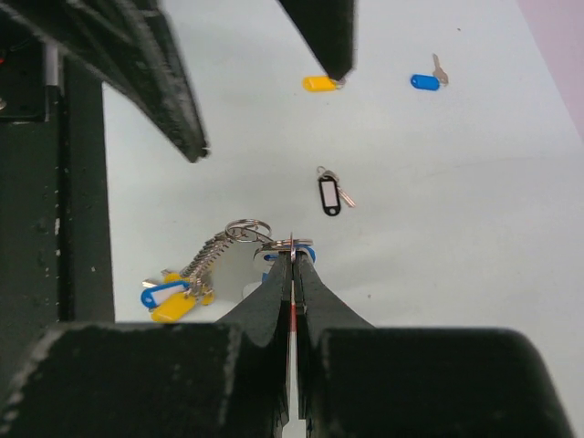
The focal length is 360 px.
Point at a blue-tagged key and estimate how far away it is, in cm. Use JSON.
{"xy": [155, 296], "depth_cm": 32.0}
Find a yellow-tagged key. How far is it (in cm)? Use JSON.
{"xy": [177, 306], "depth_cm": 30.7}
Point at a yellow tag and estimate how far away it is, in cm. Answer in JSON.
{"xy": [315, 84], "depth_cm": 45.0}
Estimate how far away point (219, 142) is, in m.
0.391
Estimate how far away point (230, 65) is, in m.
0.428
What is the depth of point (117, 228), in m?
0.335
